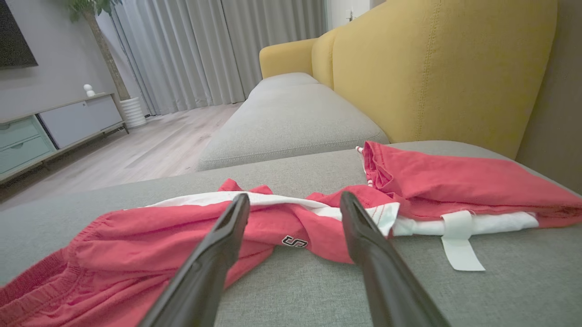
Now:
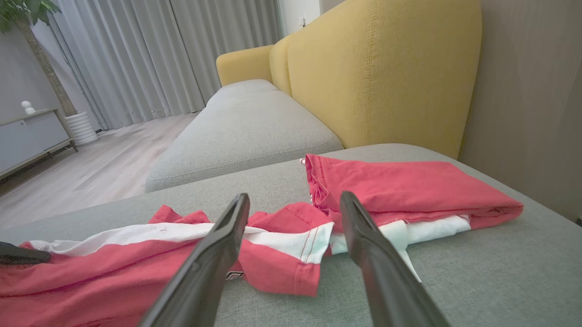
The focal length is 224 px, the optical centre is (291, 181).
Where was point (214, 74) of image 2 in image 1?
[256, 66]
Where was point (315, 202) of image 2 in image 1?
[376, 186]
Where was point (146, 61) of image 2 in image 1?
[193, 52]
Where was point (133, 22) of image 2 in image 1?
[185, 14]
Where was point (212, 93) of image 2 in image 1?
[253, 85]
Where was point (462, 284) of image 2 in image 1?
[528, 277]
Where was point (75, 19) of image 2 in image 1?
[133, 10]
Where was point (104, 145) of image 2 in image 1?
[152, 129]
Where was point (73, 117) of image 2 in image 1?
[127, 102]
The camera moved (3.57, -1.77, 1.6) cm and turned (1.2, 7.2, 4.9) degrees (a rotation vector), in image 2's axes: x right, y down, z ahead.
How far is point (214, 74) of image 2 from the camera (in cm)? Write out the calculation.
Same point in image 1: (256, 66)
Lens distortion: small
Corrected for the turn = (256, 66) rotated by (-1.2, -7.2, -4.9) degrees = (217, 73)
Parallax in x = 217 - 214 = 3 px, too small to triangulate
Depth ≈ 325.1 cm
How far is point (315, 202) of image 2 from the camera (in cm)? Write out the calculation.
Same point in image 1: (376, 186)
Lens distortion: small
Corrected for the turn = (376, 186) rotated by (-1.2, -7.2, -4.9) degrees = (345, 185)
Parallax in x = 345 - 315 = 30 px
Pixels from centre = 345 - 291 = 54 px
Depth = (focal length · move right - pixels from centre · move ahead) / parallax = (224 · 3.57 - 54 · 1.6) / 30 = (799.68 - 86.4) / 30 = 713.28 / 30 = 23.8 cm
